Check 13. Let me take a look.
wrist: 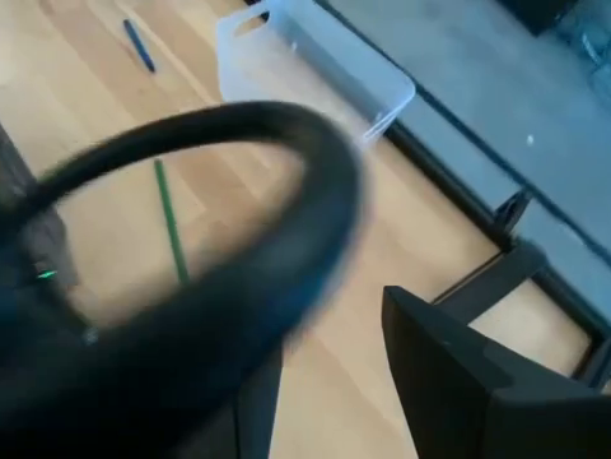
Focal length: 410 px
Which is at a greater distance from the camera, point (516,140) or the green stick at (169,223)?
Point (516,140)
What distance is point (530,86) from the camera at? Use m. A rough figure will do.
~2.16 meters
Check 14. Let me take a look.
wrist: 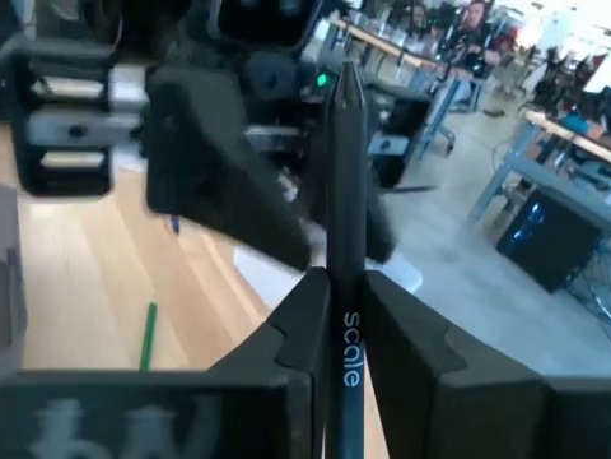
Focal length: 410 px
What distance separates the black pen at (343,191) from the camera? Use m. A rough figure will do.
~0.10 meters
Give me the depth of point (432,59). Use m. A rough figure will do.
~3.35 meters
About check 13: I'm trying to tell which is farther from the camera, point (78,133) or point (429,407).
Point (78,133)
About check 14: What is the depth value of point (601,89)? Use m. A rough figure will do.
~2.79 meters
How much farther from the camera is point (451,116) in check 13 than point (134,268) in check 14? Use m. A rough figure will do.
1.45 meters
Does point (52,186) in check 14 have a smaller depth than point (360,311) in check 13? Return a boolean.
True
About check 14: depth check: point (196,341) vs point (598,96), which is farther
Point (598,96)
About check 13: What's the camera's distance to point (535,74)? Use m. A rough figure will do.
~2.22 meters
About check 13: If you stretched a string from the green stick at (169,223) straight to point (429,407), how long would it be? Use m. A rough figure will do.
~0.35 meters
